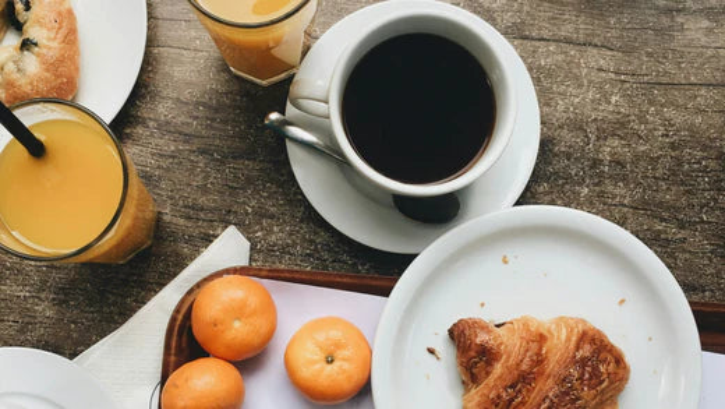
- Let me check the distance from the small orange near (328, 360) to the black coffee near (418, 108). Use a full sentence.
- In the real scene, the small orange near (328, 360) and the black coffee near (418, 108) are separated by 0.159 meters, point to point.
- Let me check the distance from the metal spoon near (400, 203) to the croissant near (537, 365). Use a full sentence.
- In the real scene, the metal spoon near (400, 203) and the croissant near (537, 365) are separated by 0.127 meters, point to point.
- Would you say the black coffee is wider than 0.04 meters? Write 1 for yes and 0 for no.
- 1
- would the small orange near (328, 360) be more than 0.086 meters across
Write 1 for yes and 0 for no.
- 0
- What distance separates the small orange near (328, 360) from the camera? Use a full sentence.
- The distance between the lens and the small orange near (328, 360) is 0.613 meters.
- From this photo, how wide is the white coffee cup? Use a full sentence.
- Measured across, the white coffee cup comes to 0.107 meters.
